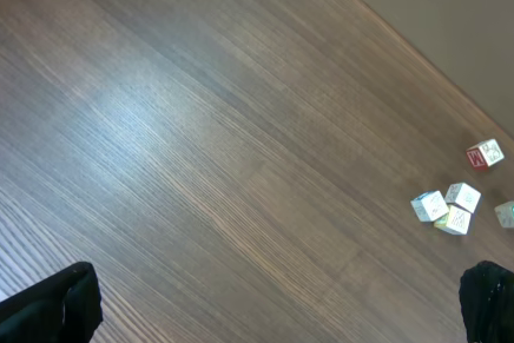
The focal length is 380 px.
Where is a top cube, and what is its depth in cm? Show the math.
Pixel: (483, 153)
Edges: (470, 163), (498, 149)
Span in pixels = √((498 − 470)² + (163 − 149)²) = 31 px
Real span ≈ 4.1 cm
Depth = focal length × real span ÷ span in pixels = 380 × 4.1 ÷ 31 = 50.3 cm
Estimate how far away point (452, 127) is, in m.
0.559
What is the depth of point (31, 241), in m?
0.415
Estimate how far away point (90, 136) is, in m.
0.452
